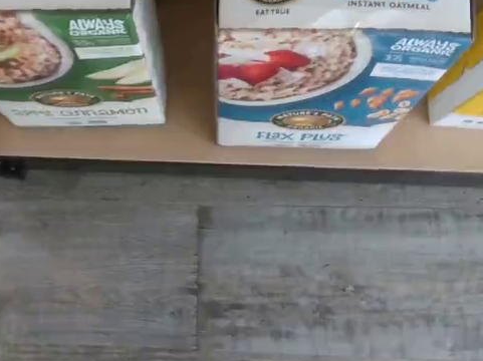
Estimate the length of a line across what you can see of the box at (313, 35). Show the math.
Physical size ≈ 12.1 cm
Edge pixels: (218, 35), (470, 35)
Size in the image = 470 - 218 = 252 px
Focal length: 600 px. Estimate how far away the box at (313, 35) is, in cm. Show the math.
Distance from the camera = focal length · physical size / size in the image = 600 · 12.1 / 252 = 28.8 cm
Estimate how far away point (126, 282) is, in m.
0.56
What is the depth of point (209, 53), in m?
0.51
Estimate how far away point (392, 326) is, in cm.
53.9
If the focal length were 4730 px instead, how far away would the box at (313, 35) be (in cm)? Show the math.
Distance from the camera = focal length · physical size / size in the image = 4730 · 12.1 / 252 = 227.1 cm
